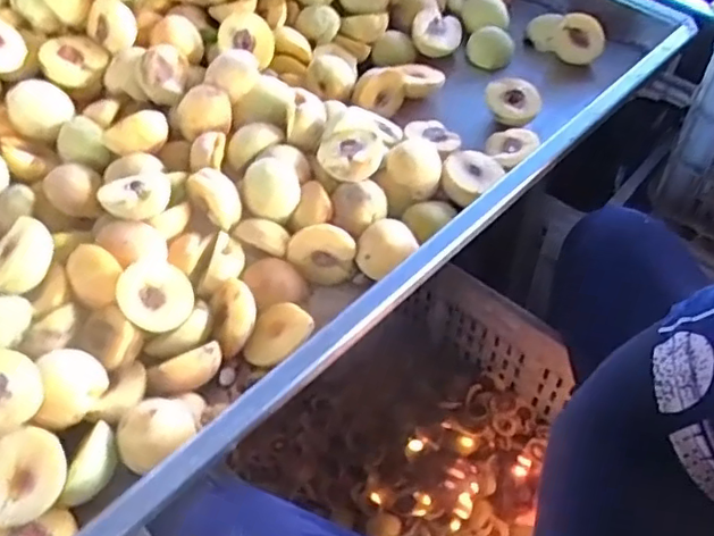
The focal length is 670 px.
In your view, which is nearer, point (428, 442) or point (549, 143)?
point (549, 143)

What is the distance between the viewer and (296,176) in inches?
25.21

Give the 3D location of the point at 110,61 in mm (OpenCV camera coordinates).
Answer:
(-266, -223, 735)

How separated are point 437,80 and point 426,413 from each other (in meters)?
0.420

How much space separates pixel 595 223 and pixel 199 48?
47.6cm

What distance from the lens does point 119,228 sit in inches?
23.39

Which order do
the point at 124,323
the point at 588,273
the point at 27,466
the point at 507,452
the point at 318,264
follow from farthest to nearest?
the point at 507,452, the point at 588,273, the point at 318,264, the point at 124,323, the point at 27,466

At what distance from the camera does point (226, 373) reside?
0.578m

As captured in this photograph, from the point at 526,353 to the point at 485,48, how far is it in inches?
15.15

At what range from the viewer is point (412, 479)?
0.765 meters

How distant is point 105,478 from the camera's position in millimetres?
512

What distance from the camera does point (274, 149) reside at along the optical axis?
66.1cm

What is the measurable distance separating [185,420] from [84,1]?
19.37 inches

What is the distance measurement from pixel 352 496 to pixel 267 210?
0.357 m

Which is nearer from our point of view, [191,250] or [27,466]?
[27,466]

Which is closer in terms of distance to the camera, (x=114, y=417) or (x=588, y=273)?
(x=114, y=417)

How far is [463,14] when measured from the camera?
2.868ft

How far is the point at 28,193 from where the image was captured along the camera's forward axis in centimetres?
64.7

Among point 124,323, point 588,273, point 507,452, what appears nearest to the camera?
point 124,323

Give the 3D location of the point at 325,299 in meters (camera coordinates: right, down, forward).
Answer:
(-0.030, 0.030, 0.646)

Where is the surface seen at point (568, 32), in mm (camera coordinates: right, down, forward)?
(261, -291, 816)

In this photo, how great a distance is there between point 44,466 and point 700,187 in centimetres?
72.3

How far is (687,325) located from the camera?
0.880ft
